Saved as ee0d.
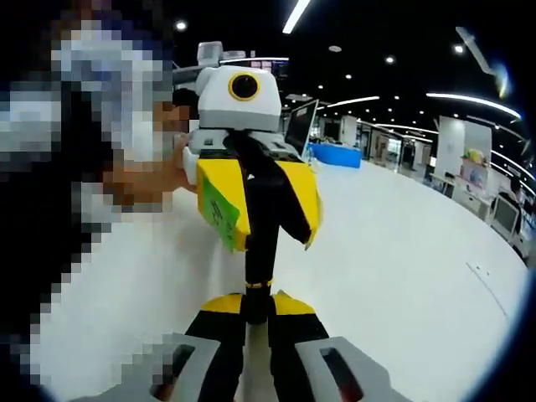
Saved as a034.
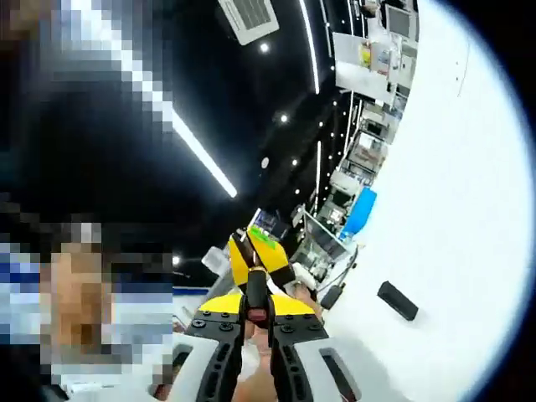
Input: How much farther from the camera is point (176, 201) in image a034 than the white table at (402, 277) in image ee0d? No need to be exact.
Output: 2568 millimetres.
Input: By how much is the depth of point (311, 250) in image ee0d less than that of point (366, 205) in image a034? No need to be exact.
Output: 598 millimetres.
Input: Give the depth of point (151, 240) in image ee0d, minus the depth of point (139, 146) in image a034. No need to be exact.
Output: -1571 millimetres.
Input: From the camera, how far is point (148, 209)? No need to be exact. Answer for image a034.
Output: ~2362 millimetres.
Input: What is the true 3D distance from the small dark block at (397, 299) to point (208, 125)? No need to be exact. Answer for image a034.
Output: ~2869 millimetres.
